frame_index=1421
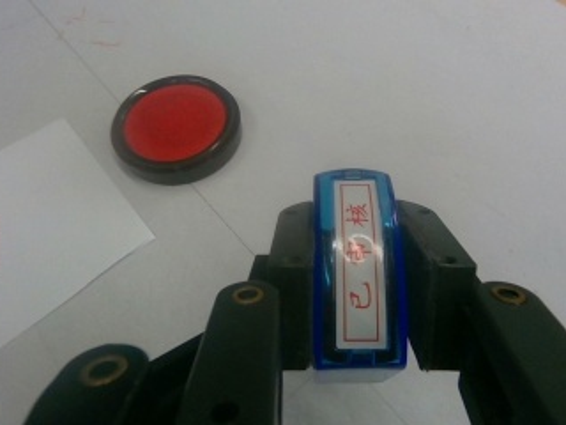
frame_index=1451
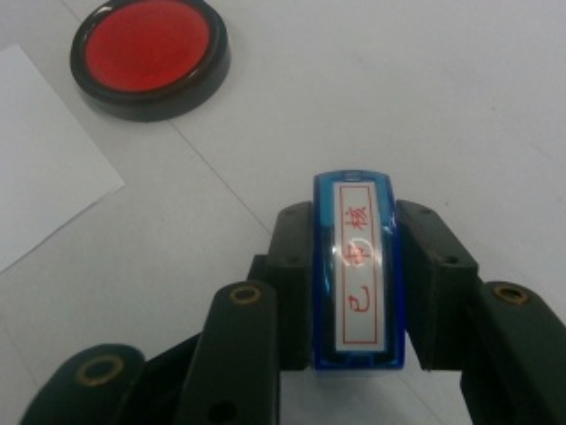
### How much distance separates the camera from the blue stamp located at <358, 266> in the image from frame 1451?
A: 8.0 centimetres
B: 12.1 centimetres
A

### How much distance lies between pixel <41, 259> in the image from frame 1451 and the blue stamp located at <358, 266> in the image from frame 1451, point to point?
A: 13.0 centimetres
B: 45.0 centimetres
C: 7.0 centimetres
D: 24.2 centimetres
A

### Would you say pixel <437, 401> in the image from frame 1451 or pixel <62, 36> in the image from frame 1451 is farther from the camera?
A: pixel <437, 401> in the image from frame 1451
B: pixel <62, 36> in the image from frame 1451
B

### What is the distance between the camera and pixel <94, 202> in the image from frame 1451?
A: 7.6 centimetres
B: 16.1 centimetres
B

